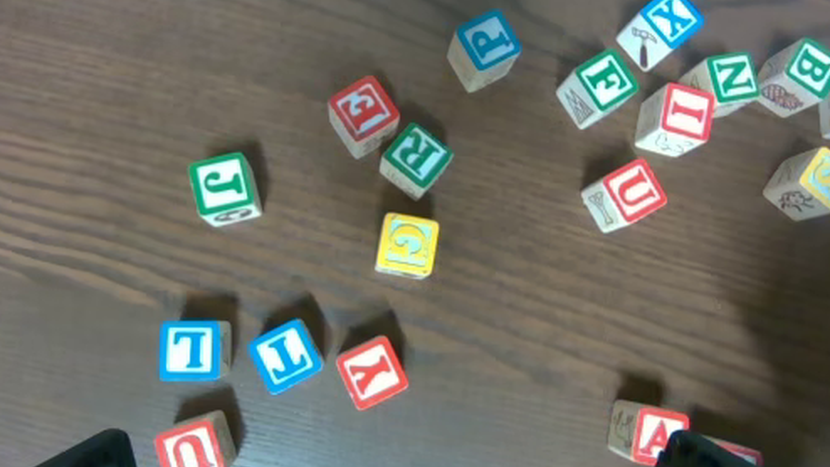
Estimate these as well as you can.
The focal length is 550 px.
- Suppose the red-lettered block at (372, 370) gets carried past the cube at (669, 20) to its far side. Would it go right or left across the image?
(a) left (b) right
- (b) right
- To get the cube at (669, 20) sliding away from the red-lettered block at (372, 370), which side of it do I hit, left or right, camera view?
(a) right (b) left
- (b) left
